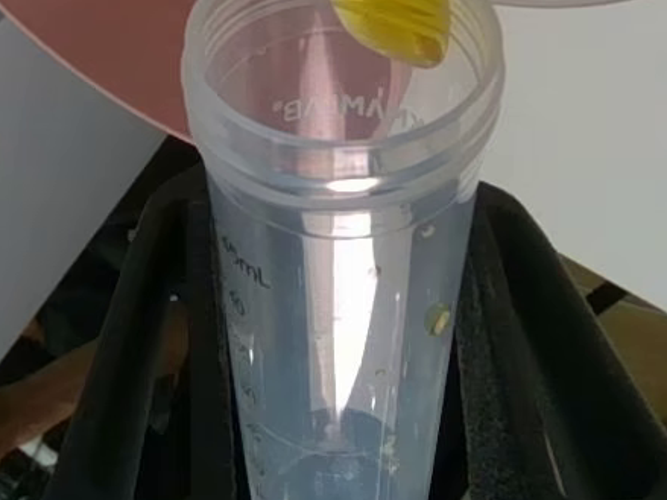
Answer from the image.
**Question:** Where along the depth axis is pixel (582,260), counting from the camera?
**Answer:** Looks like 38 centimetres.

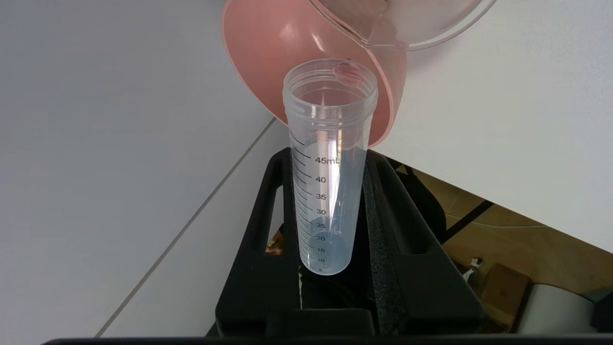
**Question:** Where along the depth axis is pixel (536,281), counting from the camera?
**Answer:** Looks like 201 centimetres.

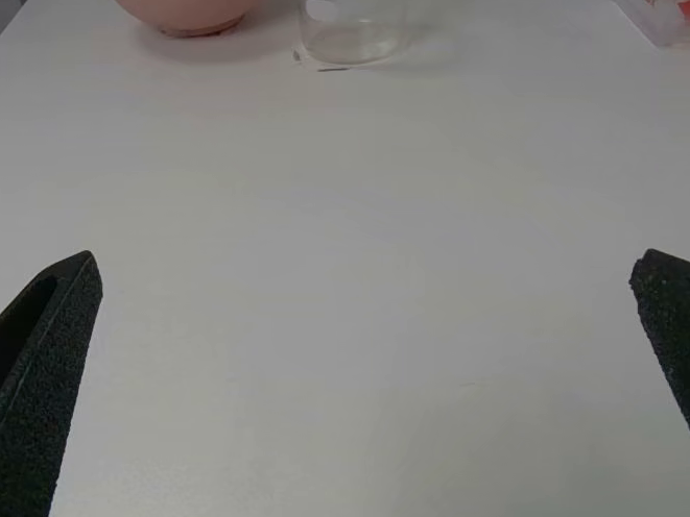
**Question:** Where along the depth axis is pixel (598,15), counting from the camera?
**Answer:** Looks like 49 centimetres.

